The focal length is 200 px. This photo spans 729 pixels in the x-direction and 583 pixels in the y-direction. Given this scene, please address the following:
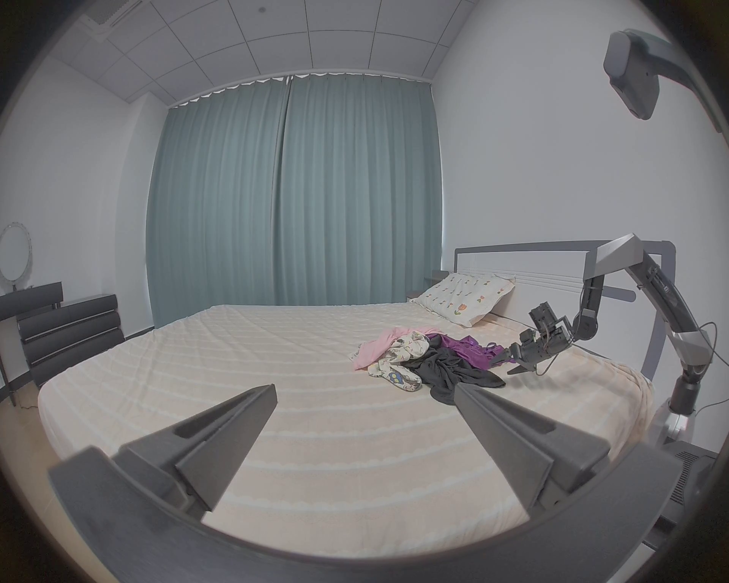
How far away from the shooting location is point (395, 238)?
6.019ft

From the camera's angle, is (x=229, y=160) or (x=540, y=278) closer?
(x=540, y=278)

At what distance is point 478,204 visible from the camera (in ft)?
4.084

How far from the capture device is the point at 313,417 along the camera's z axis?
38.7 centimetres

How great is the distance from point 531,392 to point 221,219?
2.428 meters

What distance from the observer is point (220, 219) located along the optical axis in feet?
5.290

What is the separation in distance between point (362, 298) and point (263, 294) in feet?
3.105

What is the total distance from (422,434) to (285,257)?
1.749 metres

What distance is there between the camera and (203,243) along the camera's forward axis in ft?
5.342

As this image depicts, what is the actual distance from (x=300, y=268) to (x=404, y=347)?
1448 millimetres

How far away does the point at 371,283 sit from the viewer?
1865 millimetres

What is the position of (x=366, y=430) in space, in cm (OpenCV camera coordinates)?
(0.5, 28.7, 35.6)

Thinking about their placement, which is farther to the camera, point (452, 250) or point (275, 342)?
point (452, 250)

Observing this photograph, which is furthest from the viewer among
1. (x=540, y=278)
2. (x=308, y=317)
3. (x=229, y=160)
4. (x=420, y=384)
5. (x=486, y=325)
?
(x=229, y=160)

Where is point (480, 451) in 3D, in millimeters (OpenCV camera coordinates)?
(219, 300, 270)

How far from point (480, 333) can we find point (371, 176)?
5.339 feet

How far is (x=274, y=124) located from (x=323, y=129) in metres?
0.517

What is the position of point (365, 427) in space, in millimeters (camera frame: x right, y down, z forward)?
(4, 286, 366)

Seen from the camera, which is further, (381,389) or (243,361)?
(243,361)

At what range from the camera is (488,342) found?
74.5 cm

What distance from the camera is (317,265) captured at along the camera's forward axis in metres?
1.788

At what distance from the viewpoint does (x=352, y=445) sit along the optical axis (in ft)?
1.035

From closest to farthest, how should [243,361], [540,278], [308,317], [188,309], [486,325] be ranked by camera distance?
[243,361] < [540,278] < [486,325] < [308,317] < [188,309]
